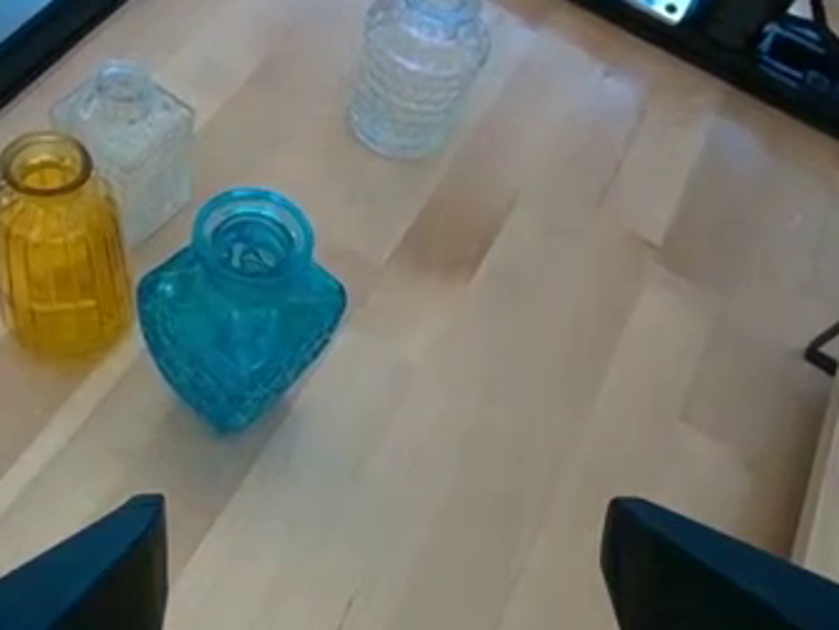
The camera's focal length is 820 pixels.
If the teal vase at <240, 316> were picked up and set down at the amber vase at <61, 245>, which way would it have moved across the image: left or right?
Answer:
left
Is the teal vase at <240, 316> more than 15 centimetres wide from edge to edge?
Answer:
no
